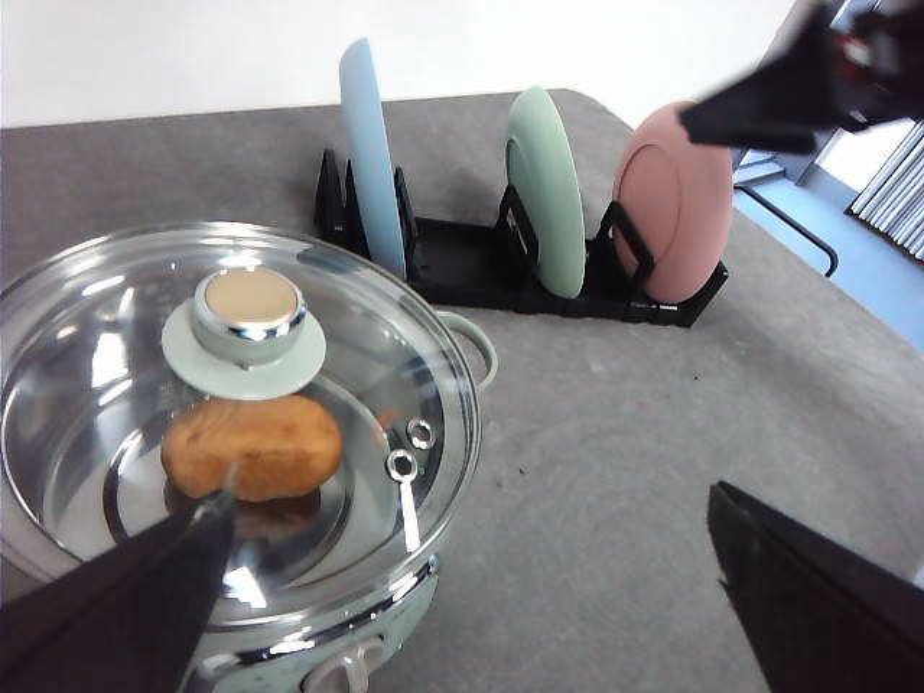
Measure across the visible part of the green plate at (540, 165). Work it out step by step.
Real size ≈ 18.6 cm
Edge pixels: (521, 94), (572, 296)
Size in the image = sqrt((572 - 521)^2 + (296 - 94)^2) = 208 px
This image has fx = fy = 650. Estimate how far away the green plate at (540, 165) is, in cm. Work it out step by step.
Depth = focal length * real size / size in the image = 650 * 18.6 / 208 = 58.1 cm
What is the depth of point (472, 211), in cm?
75.6
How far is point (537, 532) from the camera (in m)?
0.480
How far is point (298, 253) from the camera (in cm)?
40.5
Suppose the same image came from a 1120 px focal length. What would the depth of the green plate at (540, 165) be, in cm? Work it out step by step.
Depth = focal length * real size / size in the image = 1120 * 18.6 / 208 = 100.2 cm
